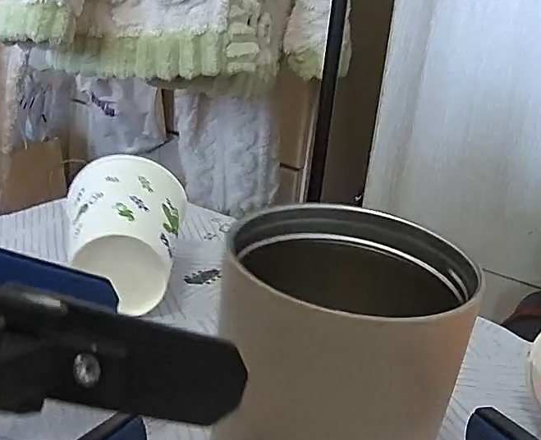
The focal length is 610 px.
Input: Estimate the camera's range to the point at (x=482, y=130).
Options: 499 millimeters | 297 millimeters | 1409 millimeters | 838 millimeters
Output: 838 millimeters
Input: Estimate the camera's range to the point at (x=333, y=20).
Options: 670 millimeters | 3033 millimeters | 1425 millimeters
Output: 670 millimeters
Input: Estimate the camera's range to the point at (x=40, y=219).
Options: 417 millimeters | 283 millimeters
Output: 417 millimeters
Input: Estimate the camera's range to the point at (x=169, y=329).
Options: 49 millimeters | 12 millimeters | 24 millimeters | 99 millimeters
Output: 99 millimeters
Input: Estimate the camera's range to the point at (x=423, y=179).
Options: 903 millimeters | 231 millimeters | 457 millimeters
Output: 903 millimeters
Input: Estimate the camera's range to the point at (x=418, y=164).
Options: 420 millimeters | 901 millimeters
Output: 901 millimeters
